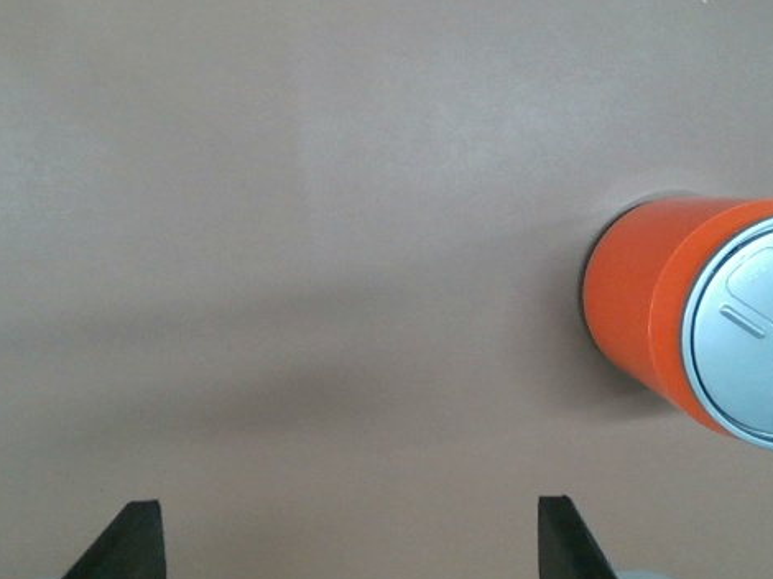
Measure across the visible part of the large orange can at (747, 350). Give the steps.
True size ≈ 16.6 cm
Opposite edges: (746, 439), (751, 199)
Size in the image = √((751 − 746)² + (439 − 199)²) = 240 px
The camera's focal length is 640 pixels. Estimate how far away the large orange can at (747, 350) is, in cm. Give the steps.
Depth = focal length × true size ÷ size in the image = 640 × 16.6 ÷ 240 = 44.3 cm
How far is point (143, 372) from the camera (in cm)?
64.0
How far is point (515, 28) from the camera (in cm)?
58.9
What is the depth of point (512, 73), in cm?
59.4
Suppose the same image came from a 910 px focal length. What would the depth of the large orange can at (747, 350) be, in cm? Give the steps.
Depth = focal length × true size ÷ size in the image = 910 × 16.6 ÷ 240 = 62.9 cm
